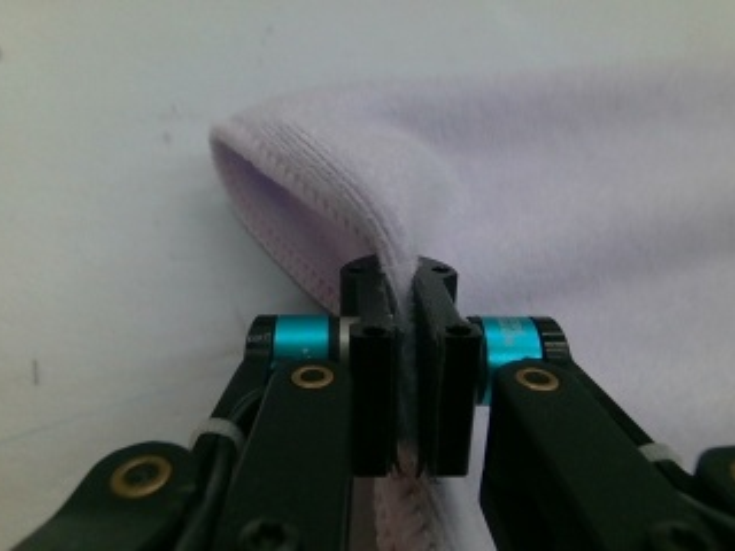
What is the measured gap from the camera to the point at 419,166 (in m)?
0.135

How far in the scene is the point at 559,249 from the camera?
13.4 centimetres

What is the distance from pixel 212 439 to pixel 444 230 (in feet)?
0.265

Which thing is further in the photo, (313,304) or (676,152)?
(676,152)

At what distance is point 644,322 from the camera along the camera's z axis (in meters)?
0.134

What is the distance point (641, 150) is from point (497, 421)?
0.470 ft

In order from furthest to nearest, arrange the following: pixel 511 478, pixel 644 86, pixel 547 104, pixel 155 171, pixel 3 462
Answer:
pixel 644 86 > pixel 547 104 > pixel 155 171 > pixel 3 462 > pixel 511 478

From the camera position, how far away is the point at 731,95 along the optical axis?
0.679 ft

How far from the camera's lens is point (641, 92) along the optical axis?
189mm

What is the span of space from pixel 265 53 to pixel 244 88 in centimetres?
2.0

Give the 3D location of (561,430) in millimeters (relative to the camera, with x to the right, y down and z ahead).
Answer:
(24, 19, 62)

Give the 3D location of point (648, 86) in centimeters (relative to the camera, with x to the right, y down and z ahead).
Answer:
(10.6, -7.2, 19.2)

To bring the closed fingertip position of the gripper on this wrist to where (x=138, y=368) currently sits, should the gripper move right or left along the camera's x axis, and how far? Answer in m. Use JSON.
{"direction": "left", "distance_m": 0.053}

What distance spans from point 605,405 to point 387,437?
3.3 centimetres

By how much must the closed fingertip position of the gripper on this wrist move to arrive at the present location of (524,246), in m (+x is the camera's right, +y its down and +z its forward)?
(0.036, -0.015, 0.017)

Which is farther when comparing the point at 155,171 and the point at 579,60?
the point at 579,60

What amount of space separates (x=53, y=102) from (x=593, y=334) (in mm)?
157

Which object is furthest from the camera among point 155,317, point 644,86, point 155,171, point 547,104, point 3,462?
point 644,86

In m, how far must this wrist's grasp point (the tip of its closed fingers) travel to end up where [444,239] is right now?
0.024

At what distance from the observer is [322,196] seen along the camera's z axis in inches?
4.11

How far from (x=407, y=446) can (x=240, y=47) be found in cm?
14.1

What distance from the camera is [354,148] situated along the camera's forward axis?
120 millimetres

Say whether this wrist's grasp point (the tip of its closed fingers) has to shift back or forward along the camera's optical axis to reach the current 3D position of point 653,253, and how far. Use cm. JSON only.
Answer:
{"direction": "forward", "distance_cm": 3.8}

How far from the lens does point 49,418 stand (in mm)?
95

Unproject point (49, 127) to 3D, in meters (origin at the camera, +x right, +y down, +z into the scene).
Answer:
(-0.086, -0.040, 0.130)

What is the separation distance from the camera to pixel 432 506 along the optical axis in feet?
0.268

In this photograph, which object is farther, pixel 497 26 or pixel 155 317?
pixel 497 26
